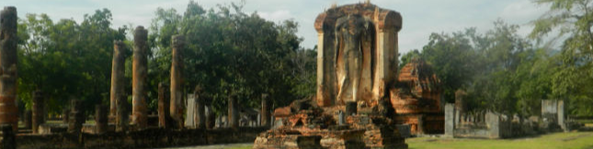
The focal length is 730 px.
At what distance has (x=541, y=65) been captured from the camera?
39.3 m

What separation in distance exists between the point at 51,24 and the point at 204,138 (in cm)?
2402

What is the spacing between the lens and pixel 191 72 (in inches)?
1664

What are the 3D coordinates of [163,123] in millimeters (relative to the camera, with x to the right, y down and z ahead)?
(-4789, 1767, 26179)

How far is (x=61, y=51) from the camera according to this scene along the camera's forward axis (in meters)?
44.3

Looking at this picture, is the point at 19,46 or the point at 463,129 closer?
the point at 463,129

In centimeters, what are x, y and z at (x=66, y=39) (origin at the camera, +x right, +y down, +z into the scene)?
(-1420, -219, 4490)

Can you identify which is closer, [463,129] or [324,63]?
[463,129]

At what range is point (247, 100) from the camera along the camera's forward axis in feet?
150

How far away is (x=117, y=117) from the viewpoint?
73.2 ft

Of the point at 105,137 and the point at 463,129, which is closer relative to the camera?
the point at 105,137

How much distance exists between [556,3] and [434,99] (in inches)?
351

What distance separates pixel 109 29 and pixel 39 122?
22.2 m

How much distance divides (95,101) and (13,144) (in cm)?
2909

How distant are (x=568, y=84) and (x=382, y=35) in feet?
33.0

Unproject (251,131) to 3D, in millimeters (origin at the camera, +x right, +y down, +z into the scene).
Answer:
(-1695, 2160, 27463)

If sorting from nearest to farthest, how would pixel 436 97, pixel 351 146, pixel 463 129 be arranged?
pixel 351 146 < pixel 463 129 < pixel 436 97

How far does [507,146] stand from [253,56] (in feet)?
85.0

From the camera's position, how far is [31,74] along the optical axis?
41.8 meters

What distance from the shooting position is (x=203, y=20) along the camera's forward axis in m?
42.6

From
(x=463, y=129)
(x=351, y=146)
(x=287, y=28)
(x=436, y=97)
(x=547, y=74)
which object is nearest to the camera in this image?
(x=351, y=146)

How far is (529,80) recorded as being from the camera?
5063 centimetres

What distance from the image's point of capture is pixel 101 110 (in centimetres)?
2118
